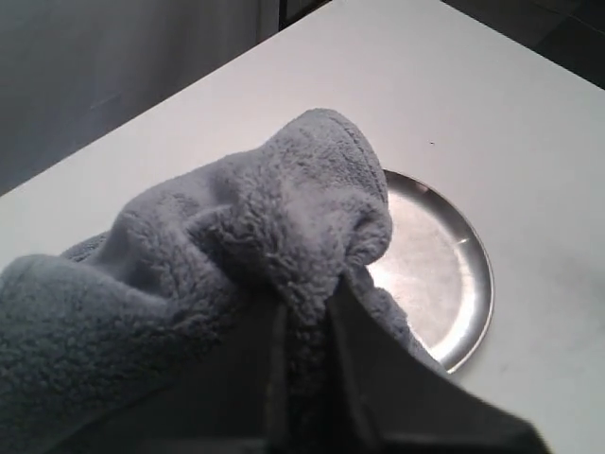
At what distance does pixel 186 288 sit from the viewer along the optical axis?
0.356 ft

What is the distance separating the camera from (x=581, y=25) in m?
2.071

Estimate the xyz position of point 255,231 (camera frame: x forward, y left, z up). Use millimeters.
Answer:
(108, 11, -6)

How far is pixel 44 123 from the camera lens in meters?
1.002

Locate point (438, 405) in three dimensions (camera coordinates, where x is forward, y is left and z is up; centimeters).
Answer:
(6.2, -1.8, -2.6)

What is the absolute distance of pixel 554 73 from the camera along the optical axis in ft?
2.413

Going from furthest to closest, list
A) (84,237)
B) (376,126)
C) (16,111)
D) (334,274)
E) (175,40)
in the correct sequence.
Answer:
(175,40) > (16,111) > (376,126) > (84,237) > (334,274)

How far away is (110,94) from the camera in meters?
1.084

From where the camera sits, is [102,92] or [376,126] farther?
[102,92]

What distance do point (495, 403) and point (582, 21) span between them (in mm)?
2200

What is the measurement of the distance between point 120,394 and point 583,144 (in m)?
0.709

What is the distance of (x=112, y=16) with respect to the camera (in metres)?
0.977

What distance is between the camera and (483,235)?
1.795 feet

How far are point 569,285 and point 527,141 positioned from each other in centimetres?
21.4

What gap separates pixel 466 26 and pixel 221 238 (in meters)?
0.795

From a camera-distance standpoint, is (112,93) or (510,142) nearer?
(510,142)

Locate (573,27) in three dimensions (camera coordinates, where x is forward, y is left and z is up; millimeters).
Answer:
(2047, -1187, 776)

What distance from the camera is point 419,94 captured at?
675 mm

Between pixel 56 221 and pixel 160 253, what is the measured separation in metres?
0.453

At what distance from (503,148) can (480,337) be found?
0.925 feet

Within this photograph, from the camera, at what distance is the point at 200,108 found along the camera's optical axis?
0.617m

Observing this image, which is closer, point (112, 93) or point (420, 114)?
point (420, 114)

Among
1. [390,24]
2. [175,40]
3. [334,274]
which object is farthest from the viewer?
[175,40]
